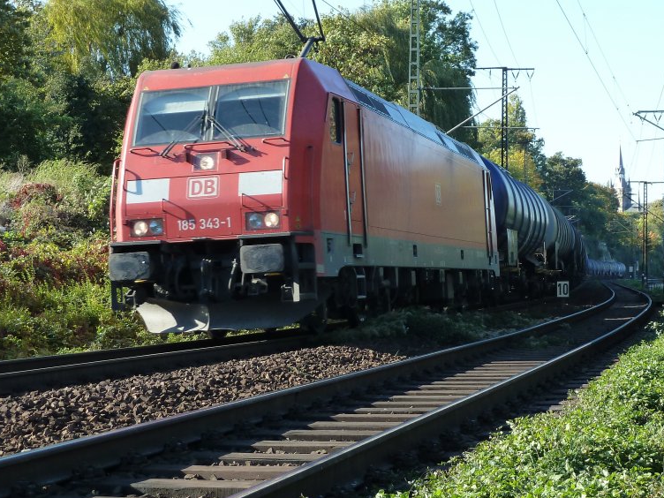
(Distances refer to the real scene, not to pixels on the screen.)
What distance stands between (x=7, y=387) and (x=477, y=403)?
4.26 metres

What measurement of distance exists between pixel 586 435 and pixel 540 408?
347cm

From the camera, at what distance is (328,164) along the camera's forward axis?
12753mm

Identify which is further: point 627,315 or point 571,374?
point 627,315

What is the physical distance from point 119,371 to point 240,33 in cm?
4723

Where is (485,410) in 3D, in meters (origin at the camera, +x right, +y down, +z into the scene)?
(1.34, 1.40, 8.69)

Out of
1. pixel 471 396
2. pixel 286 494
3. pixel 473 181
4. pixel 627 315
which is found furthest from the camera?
pixel 627 315

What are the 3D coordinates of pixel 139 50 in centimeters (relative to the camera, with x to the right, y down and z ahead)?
(-847, -870, 4352)

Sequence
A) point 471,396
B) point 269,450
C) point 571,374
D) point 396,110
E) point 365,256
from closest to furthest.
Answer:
point 269,450 → point 471,396 → point 571,374 → point 365,256 → point 396,110

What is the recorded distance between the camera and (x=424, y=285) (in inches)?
756

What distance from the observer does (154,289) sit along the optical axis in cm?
1293

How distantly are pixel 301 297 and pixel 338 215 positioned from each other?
153 cm

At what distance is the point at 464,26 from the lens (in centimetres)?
7125

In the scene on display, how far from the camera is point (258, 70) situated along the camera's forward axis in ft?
41.9

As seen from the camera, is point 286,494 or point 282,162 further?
point 282,162

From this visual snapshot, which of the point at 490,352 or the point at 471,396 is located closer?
the point at 471,396

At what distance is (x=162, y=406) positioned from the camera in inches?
318

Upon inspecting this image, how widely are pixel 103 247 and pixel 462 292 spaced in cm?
791

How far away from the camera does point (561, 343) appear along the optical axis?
15.7 meters

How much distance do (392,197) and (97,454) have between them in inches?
399

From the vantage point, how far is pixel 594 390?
29.8 feet

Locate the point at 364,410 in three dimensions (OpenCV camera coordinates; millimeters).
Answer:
(268, 1338, 8289)

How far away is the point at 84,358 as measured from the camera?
1202cm
